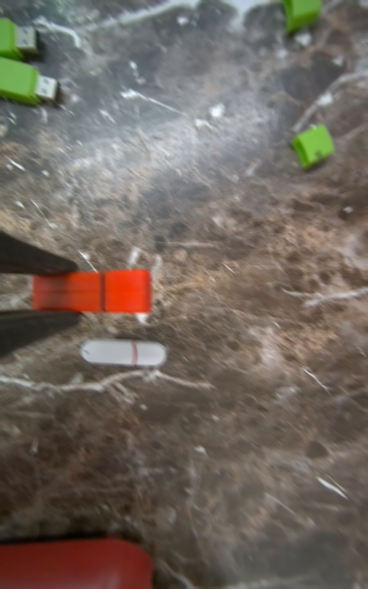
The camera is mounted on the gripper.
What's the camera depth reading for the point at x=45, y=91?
0.136 m
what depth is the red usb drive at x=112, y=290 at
0.080 m
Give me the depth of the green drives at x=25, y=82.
0.135 m
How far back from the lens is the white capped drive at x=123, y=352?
0.155 m
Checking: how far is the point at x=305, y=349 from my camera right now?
0.154 m
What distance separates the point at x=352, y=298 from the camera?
0.147 m
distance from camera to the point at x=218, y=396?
0.164 m
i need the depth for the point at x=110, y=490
0.182 m
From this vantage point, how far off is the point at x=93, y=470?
0.180 m
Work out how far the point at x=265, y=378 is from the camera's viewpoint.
0.159 m
